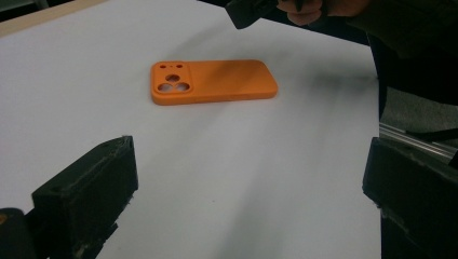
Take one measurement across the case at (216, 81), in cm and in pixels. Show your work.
Real size ~ 15.2 cm
Endpoints: (150, 83), (274, 81)
Apparent size = sqrt((274 - 150)**2 + (83 - 81)**2) = 124 px
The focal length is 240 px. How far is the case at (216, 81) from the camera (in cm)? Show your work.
Depth = focal length * real size / apparent size = 240 * 15.2 / 124 = 29.4 cm
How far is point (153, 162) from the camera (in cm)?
21.0
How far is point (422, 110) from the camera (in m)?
1.68
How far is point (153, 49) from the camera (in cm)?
34.1
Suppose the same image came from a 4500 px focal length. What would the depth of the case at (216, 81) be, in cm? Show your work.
Depth = focal length * real size / apparent size = 4500 * 15.2 / 124 = 551.6 cm
